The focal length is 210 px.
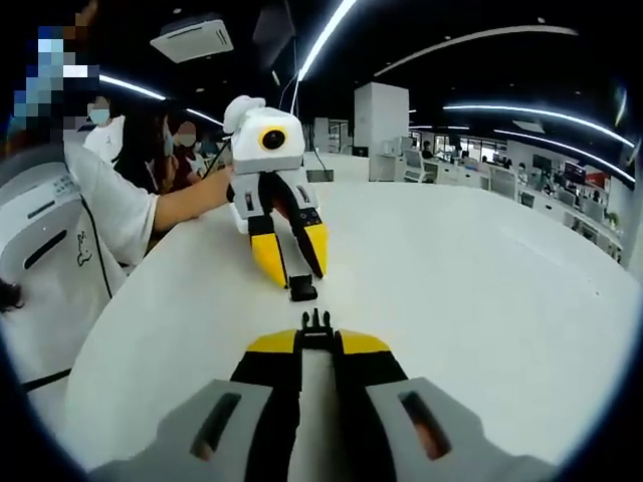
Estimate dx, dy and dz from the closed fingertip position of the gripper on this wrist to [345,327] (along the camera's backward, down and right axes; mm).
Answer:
(-11, 4, 6)

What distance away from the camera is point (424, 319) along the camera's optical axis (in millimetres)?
140

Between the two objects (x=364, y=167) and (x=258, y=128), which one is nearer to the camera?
(x=258, y=128)

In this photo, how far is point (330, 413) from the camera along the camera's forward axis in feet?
0.269

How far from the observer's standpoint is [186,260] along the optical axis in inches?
8.66

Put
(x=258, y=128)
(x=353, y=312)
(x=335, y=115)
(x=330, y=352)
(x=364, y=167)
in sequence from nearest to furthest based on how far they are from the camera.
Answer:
(x=330, y=352), (x=353, y=312), (x=258, y=128), (x=364, y=167), (x=335, y=115)

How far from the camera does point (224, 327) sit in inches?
5.30

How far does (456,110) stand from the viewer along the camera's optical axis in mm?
4062

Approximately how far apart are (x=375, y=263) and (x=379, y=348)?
0.134 metres

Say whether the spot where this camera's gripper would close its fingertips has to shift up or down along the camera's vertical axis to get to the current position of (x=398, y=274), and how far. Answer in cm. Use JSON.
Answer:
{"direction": "up", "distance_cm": 2.4}

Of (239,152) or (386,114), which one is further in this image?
(386,114)

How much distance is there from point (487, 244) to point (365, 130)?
520.1cm

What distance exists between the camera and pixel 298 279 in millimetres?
175

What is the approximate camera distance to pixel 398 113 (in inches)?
165.63

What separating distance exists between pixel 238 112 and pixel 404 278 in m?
0.239

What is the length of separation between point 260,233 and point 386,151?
16.157 feet

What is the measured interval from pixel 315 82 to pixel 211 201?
5.780 metres

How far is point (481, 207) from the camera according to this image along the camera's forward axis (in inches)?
18.34

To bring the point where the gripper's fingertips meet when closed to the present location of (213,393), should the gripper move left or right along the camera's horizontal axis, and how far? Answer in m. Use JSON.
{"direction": "left", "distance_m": 0.048}

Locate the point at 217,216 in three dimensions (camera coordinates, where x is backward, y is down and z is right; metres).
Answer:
(-0.372, -0.050, -0.196)

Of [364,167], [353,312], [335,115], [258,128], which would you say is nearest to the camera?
[353,312]

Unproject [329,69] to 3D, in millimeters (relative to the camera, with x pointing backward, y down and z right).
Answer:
(-3661, -3933, 203)

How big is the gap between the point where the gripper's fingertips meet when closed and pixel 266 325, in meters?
0.051

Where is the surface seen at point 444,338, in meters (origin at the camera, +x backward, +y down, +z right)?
(-0.120, 0.068, 0.088)

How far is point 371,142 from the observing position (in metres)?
4.493

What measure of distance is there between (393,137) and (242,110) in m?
5.173
